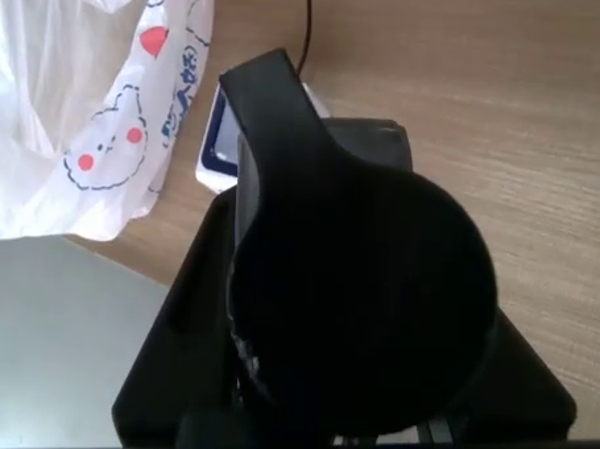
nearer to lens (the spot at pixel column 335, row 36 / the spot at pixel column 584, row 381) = spot at pixel column 584, row 381
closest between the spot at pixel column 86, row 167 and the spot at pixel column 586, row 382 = spot at pixel column 586, row 382
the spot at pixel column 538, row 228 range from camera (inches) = 12.9
